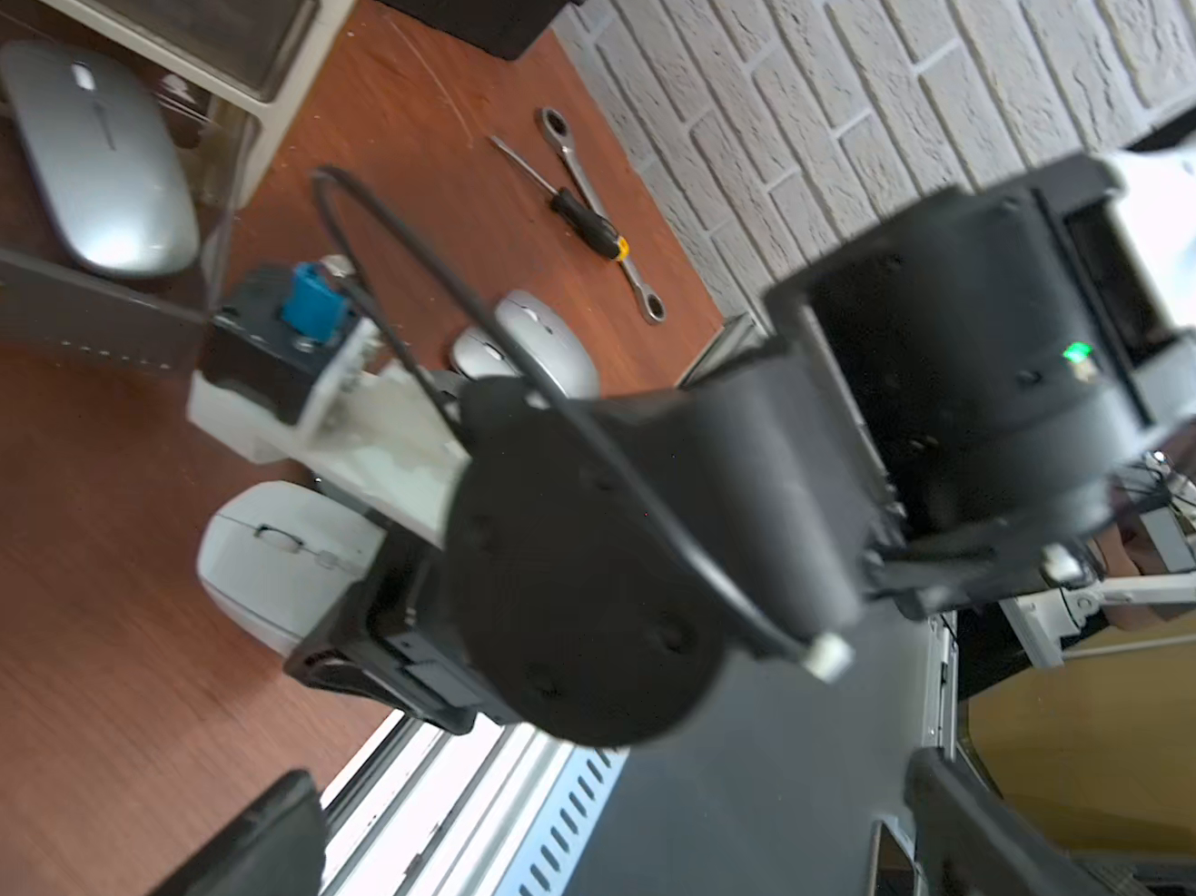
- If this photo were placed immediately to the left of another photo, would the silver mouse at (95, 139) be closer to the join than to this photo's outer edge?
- no
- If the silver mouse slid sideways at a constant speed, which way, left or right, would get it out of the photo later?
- right
